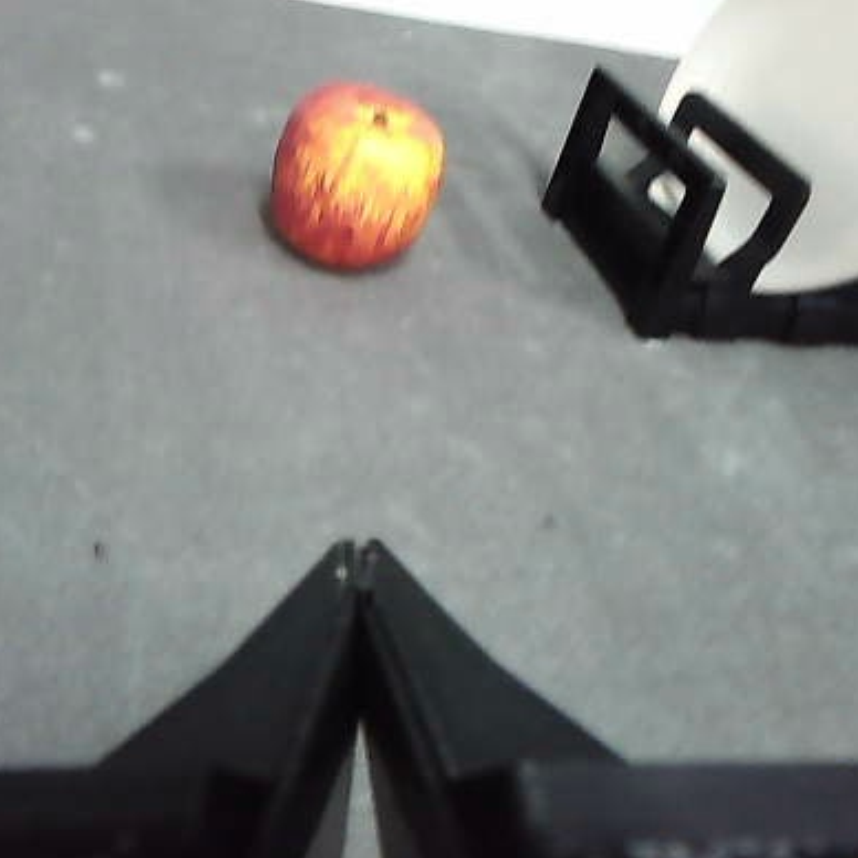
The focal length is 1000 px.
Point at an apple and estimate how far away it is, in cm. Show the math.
Location: (357, 169)
Edge pixels: (326, 263), (384, 91)
Size in the image = sqrt((384 - 326)**2 + (263 - 91)**2) = 182 px
Real size ~ 7.8 cm
Distance from the camera = focal length * real size / size in the image = 1000 * 7.8 / 182 = 42.9 cm
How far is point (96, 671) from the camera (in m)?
0.250
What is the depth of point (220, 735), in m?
0.083
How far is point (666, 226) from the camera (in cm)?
44.2
